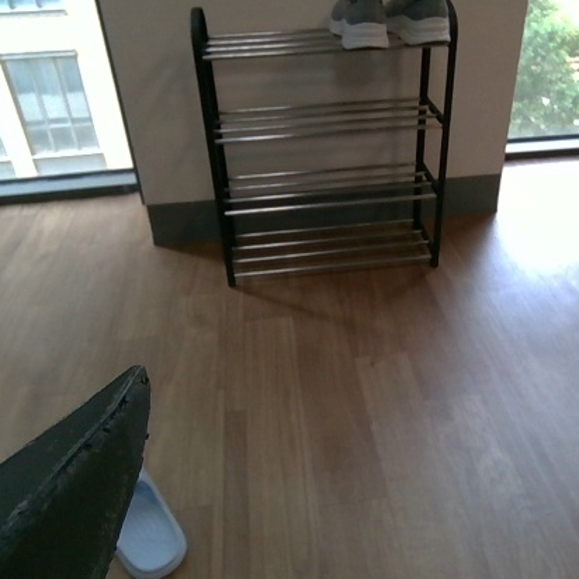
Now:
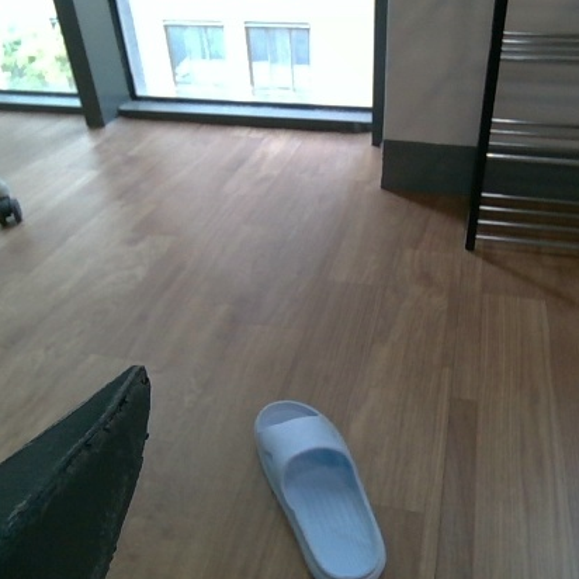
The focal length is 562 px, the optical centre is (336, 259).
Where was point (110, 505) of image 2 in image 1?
on the gripper
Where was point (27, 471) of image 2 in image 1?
on the gripper
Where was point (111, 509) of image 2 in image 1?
on the gripper
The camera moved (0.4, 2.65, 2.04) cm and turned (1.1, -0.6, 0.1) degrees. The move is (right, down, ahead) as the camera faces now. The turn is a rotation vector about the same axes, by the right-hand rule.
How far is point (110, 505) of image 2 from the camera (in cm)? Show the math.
Same point in image 1: it moves with the camera, so can't triangulate
Depth by eye: about 8.4 cm
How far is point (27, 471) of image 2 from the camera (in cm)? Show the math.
Same point in image 1: it moves with the camera, so can't triangulate
Depth by eye: about 7.0 cm
